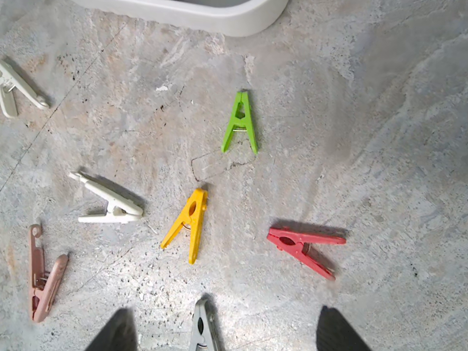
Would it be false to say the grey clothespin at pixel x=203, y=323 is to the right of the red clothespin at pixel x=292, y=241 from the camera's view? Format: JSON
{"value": "yes"}
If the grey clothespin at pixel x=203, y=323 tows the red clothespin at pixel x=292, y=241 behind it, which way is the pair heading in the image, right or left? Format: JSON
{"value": "left"}
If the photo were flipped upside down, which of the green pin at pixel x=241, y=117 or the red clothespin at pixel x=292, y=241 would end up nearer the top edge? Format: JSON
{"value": "the red clothespin"}
